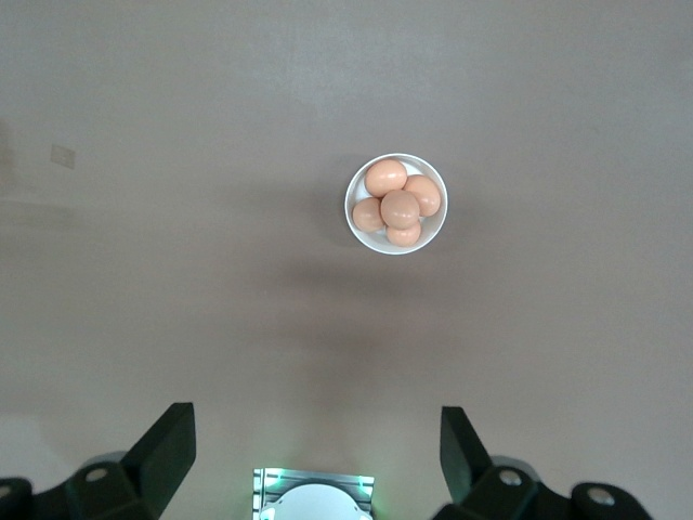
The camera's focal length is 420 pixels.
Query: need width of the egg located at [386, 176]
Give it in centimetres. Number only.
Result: 3.6
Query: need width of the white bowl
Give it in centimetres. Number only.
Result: 12.0
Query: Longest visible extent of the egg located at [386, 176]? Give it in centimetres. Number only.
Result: 5.1
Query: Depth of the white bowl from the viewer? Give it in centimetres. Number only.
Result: 50.7
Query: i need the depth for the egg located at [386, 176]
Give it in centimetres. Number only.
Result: 47.7
